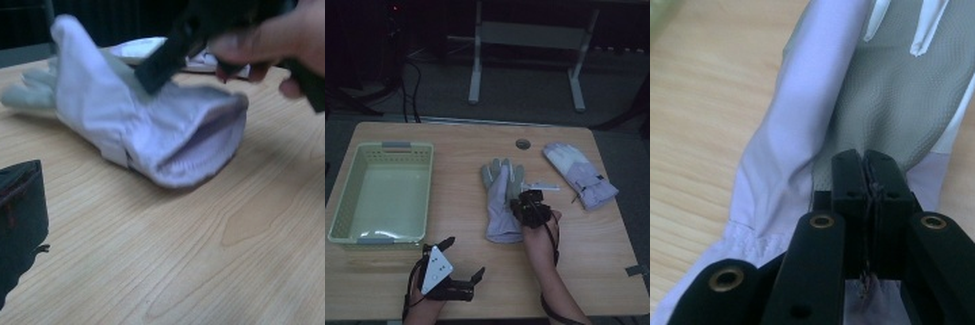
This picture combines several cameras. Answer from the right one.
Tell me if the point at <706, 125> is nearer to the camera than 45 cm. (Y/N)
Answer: Y
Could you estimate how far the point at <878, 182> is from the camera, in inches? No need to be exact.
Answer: 3 in
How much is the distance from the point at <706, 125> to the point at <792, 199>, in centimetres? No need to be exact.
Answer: 11 cm
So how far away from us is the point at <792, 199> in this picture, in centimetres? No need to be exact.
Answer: 12 cm
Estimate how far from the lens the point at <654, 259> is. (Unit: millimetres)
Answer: 165 mm
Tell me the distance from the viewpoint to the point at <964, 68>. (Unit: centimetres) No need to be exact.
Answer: 11 cm
